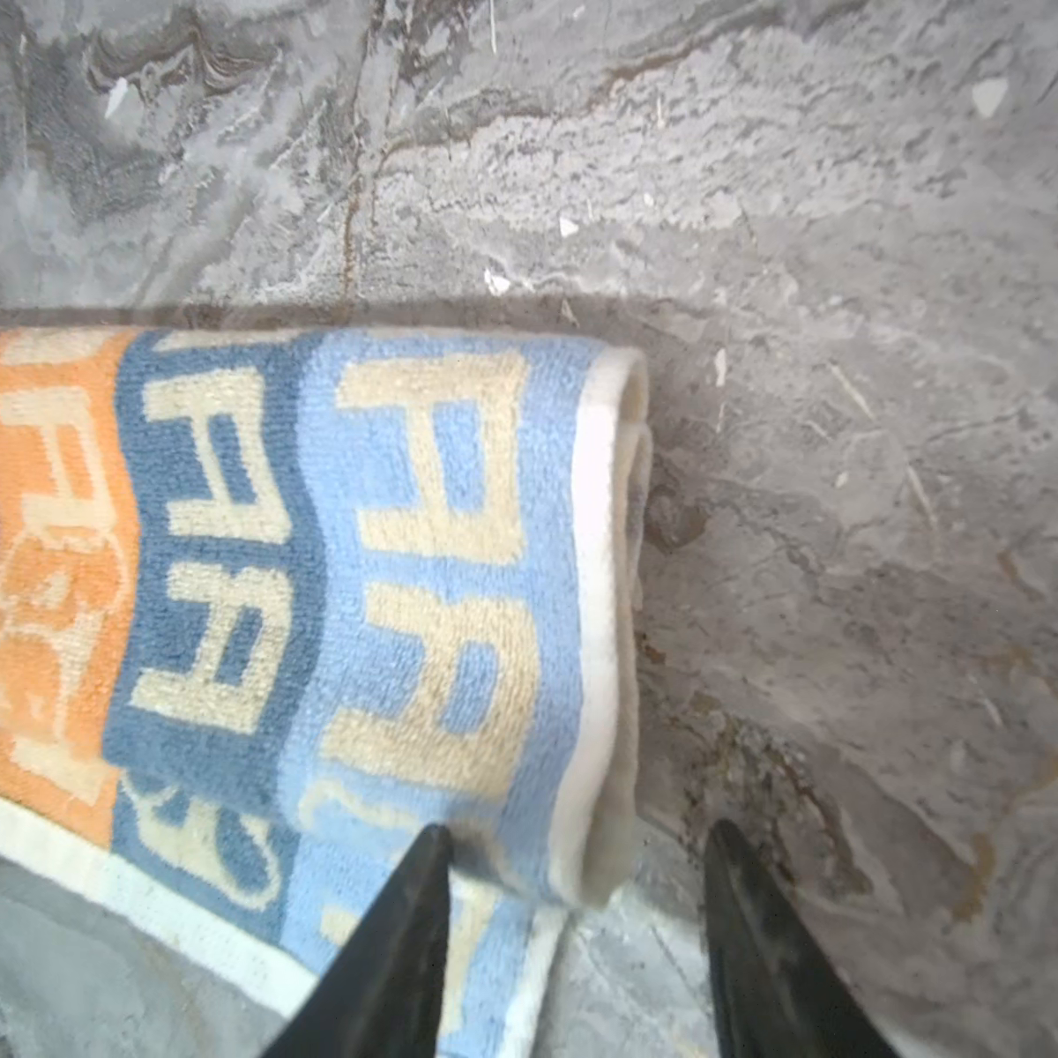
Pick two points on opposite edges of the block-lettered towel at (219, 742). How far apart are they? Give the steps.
Real size ≈ 14.4 cm
Edges: (209, 966), (238, 332)
Size in the image = √((238 - 209)² + (966 - 332)²) = 635 px
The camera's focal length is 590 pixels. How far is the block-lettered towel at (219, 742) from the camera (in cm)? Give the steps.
Distance = focal length × real size / size in the image = 590 × 14.4 / 635 = 13.4 cm
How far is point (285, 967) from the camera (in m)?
0.137
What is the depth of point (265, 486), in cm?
12.4
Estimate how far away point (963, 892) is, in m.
0.097
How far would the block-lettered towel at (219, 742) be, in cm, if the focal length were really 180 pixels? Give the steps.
Distance = focal length × real size / size in the image = 180 × 14.4 / 635 = 4.1 cm
